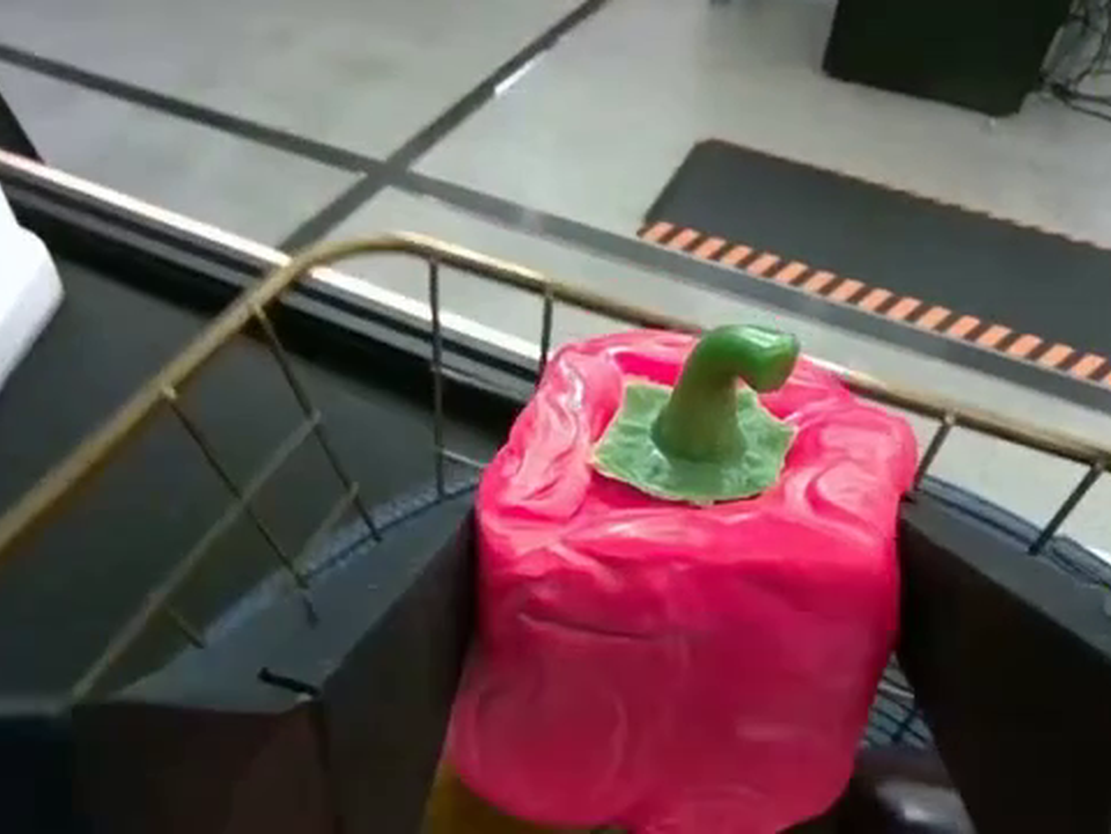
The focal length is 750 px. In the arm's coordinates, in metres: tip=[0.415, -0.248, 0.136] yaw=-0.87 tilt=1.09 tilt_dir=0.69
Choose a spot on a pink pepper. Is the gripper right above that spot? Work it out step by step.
Pink pepper: at (686, 589)
Spot straight below the gripper: (694, 539)
Offset right in the picture ≈ -0.003 m
Offset up in the picture ≈ -0.016 m
Picture right, in the arm's axes = (cos(yaw), sin(yaw)) = (cos(-0.87), sin(-0.87)) = (0.645, -0.764)
Picture up, in the arm's axes = (-sin(yaw), cos(yaw)) = (0.764, 0.645)
Move = offset right * picture right + offset up * picture up = -0.003 * (0.645, -0.764) + (-0.016) * (0.764, 0.645) = (-0.014, -0.008) m
New position = tip + move = (0.415, -0.248) + (-0.014, -0.008) = (0.401, -0.256) m
Length of the move = sqrt((-0.014)^2 + (-0.008)^2) = 0.016 m
Lined up (within 0.02 m)? 0.016 < 0.02, so yes
